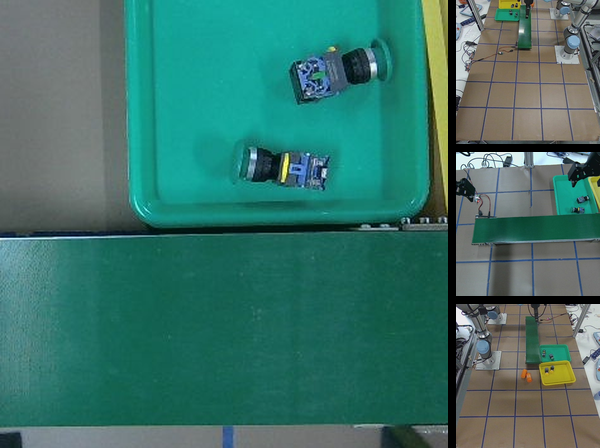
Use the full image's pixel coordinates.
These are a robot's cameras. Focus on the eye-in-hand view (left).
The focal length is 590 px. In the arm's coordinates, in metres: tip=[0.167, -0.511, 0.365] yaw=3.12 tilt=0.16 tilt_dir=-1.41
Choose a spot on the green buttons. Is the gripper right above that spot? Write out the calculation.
Green buttons: pixel (334, 68)
Going straight down, the gripper lands at: (183, 321)
Offset right in the image ≈ 0.131 m
Offset up in the image ≈ 0.205 m
Image right, in the arm's axes = (cos(yaw), sin(yaw)) = (cos(3.12), sin(3.12)) = (-1.000, 0.022)
Image up, in the arm's axes = (-sin(yaw), cos(yaw)) = (-0.022, -1.000)
Move = offset right · image right + offset up · image up = 0.131 · (-1.000, 0.022) + 0.205 · (-0.022, -1.000) = (-0.136, -0.202) m
Goal = tip + move = (0.167, -0.511) + (-0.136, -0.202) = (0.031, -0.713) m
Distance to move = √((-0.136)² + (-0.202)²) = 0.244 m
Lined up (within 0.02 m)? 0.244 ≥ 0.02, so no
